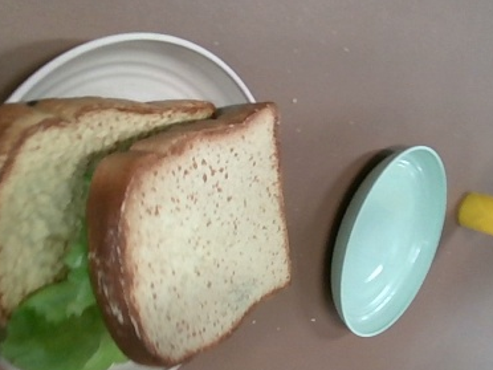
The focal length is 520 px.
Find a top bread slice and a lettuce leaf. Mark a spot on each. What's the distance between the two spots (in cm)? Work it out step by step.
Top bread slice: pixel (184, 211), depth ≈ 24.2 cm
Lettuce leaf: pixel (57, 338), depth ≈ 24.7 cm
Difference in the image plane ≈ 8.7 cm
Depth difference = 24.7 − 24.2 = 0.5 cm
Distance = √(difference in the image plane² + depth difference²) = √(8.7² + 0.5²) = 8.7 cm
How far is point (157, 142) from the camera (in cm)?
23.8
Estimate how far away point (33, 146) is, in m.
0.215
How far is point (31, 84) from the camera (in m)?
0.227
